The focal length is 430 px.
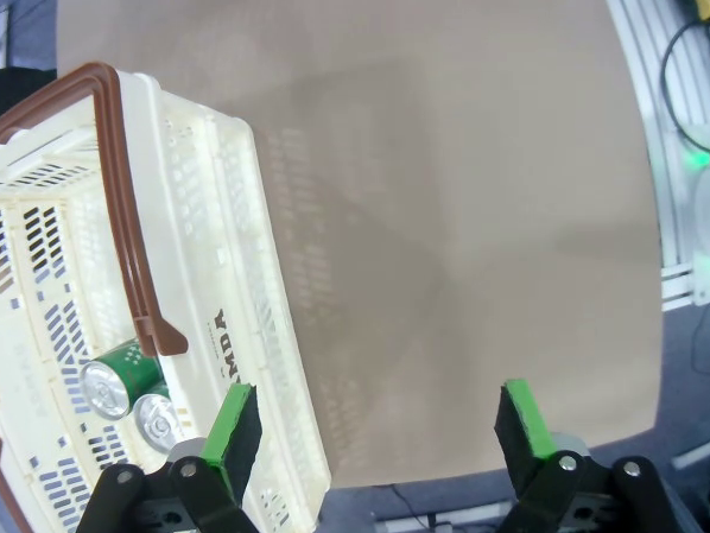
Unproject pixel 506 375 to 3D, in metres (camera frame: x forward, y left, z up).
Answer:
(0.376, -0.141, -0.101)

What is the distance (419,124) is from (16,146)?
1.022 feet

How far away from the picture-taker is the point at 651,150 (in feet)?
1.459

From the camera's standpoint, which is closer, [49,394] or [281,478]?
[281,478]

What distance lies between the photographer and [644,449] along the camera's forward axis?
125.1 centimetres

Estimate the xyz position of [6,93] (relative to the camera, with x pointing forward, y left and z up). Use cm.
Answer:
(58.0, 66.6, 33.5)

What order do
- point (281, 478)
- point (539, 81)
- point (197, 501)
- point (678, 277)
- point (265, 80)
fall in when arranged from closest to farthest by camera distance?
point (197, 501)
point (281, 478)
point (539, 81)
point (265, 80)
point (678, 277)

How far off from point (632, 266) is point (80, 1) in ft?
2.198

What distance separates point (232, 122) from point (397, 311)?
21.7 centimetres

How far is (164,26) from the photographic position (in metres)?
0.365

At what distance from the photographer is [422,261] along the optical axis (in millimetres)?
370

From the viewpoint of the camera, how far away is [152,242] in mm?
196

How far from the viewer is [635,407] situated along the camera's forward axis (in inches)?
14.38

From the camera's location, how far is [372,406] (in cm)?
39.7

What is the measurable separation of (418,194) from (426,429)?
0.728 feet

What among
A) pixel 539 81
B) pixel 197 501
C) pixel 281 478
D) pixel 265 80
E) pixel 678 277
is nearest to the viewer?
pixel 197 501

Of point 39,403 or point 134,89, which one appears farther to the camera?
point 39,403

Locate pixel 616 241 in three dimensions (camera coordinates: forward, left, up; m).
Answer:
(0.344, -0.240, 0.023)

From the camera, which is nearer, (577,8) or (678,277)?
(577,8)

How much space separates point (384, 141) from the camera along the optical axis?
358 millimetres

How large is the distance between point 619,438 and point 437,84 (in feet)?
1.310

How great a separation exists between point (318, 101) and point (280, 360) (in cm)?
22.8

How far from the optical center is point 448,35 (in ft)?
1.101
